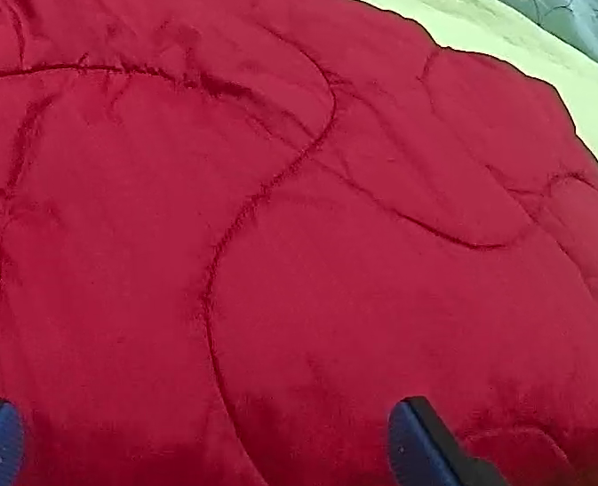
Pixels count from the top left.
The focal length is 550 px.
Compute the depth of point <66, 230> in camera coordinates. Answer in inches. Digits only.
6.0
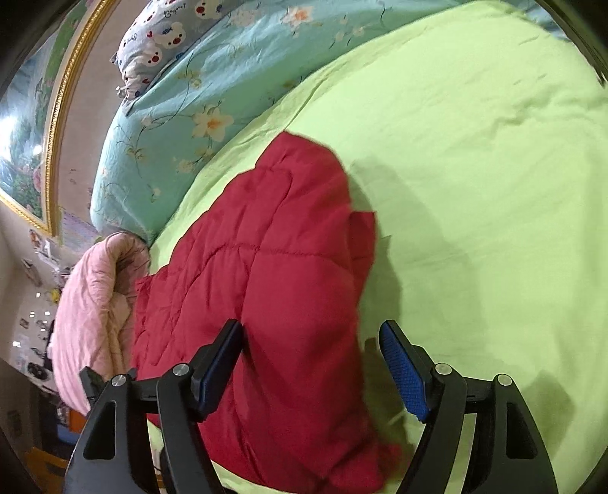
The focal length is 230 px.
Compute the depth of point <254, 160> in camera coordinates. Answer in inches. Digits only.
18.3
